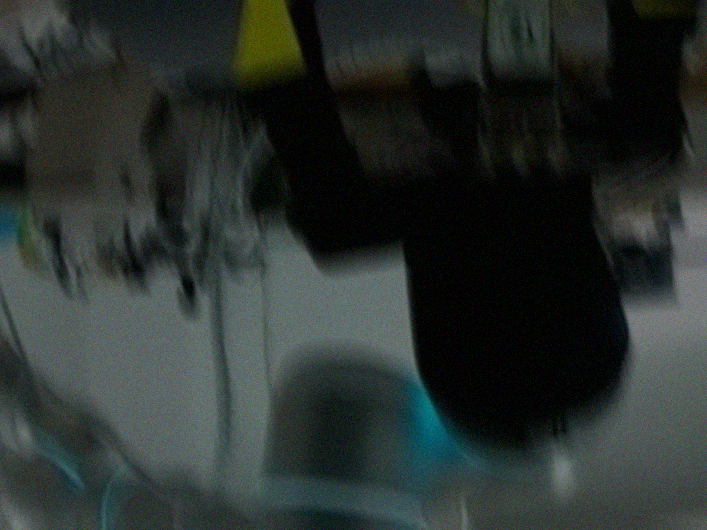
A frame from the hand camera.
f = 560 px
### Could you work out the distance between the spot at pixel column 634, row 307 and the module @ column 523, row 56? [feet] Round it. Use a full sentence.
From the spot at pixel column 634, row 307 to the module @ column 523, row 56 it is 10 ft.

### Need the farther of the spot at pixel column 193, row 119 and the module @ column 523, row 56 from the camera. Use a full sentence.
Depth comparison of the spot at pixel column 193, row 119 and the module @ column 523, row 56: the farther is the spot at pixel column 193, row 119.

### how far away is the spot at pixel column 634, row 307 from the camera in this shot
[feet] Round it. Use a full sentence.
The spot at pixel column 634, row 307 has a depth from the camera of 9 ft.

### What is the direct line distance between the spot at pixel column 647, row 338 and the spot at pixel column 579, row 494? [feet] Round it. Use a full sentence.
Between the spot at pixel column 647, row 338 and the spot at pixel column 579, row 494, the distance is 3 ft.

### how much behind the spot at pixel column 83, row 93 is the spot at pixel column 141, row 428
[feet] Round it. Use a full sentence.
Relative to the spot at pixel column 83, row 93, the spot at pixel column 141, row 428 is further back by 4 ft.

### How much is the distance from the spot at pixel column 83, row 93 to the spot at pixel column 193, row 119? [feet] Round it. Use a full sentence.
The distance separating the spot at pixel column 83, row 93 and the spot at pixel column 193, row 119 is roughly 2 ft.

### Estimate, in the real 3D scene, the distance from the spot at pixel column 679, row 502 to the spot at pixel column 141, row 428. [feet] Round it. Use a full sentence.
The estimated distance from the spot at pixel column 141, row 428 to the spot at pixel column 679, row 502 is 11 ft.

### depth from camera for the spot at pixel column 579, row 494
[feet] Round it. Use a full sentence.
The spot at pixel column 579, row 494 has a depth from the camera of 9 ft.

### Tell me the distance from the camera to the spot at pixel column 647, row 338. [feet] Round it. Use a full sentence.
The camera sees the spot at pixel column 647, row 338 at a depth of 9 ft.

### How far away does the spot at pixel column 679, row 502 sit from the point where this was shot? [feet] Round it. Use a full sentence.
The camera's distance to the spot at pixel column 679, row 502 comes out to 9 ft.

